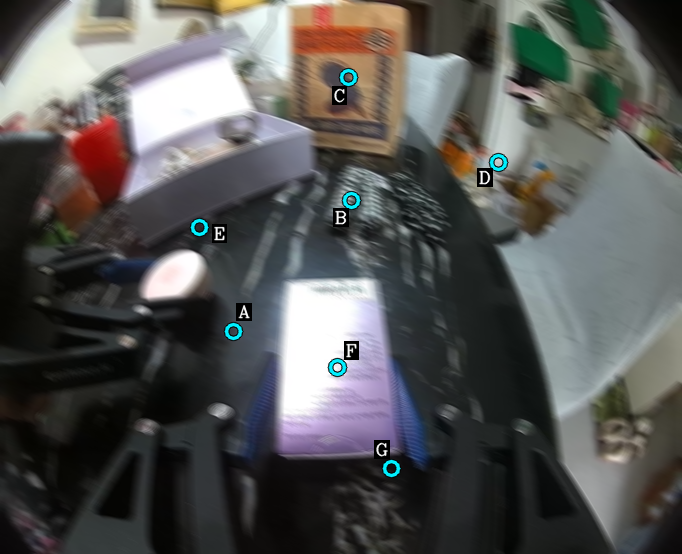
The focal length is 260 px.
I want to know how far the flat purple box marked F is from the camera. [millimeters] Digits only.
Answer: 111
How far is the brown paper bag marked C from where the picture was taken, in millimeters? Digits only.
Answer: 263
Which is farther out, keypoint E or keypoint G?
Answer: keypoint E
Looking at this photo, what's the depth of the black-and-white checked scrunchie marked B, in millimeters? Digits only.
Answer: 221
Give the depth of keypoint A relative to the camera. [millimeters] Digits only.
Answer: 163
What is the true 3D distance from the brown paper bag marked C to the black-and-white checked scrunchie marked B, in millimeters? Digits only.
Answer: 207
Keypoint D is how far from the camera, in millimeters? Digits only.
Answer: 1573
